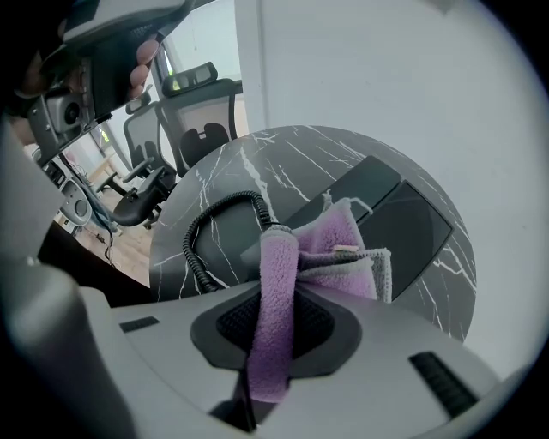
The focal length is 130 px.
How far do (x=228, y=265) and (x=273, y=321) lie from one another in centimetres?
10.4

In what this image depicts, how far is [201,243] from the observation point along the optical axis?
180 millimetres

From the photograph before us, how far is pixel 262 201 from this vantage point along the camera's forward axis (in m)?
0.207

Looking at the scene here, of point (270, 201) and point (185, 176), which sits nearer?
point (270, 201)

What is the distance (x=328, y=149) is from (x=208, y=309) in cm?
42.5

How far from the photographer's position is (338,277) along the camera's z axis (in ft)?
0.294

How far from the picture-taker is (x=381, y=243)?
0.094 m

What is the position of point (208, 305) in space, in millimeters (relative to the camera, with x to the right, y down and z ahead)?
(-38, 49, 60)

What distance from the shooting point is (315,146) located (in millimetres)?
355

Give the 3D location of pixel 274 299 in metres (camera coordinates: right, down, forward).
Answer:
(-0.002, 0.057, 0.082)

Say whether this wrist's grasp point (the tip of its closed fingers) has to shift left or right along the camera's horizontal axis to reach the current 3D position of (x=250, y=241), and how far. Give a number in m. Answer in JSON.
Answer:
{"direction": "left", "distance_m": 0.032}

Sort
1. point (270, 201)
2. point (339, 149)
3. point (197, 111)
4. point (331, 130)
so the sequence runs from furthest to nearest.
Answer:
point (197, 111) → point (331, 130) → point (339, 149) → point (270, 201)

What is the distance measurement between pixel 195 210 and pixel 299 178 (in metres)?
0.217

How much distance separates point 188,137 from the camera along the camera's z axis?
64.9cm

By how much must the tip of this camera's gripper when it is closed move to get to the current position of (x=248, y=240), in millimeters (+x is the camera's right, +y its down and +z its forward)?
(-35, -21, 76)

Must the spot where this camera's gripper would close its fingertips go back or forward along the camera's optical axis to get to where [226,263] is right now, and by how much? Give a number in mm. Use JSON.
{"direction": "forward", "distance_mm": 56}

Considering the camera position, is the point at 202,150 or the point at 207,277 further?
the point at 202,150

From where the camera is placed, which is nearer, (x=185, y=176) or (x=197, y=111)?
(x=185, y=176)

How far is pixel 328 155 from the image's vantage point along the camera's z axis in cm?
32.0

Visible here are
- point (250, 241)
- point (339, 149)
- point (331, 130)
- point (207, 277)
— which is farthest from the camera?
point (331, 130)

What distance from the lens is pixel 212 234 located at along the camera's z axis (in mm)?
189

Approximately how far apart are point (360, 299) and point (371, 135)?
0.901 metres

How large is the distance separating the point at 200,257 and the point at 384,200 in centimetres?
23.5

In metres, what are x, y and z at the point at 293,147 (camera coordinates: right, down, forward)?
(0.047, -0.206, 0.350)

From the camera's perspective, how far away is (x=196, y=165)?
324 millimetres

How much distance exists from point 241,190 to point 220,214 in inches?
2.55

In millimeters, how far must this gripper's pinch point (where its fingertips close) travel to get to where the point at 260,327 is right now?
39
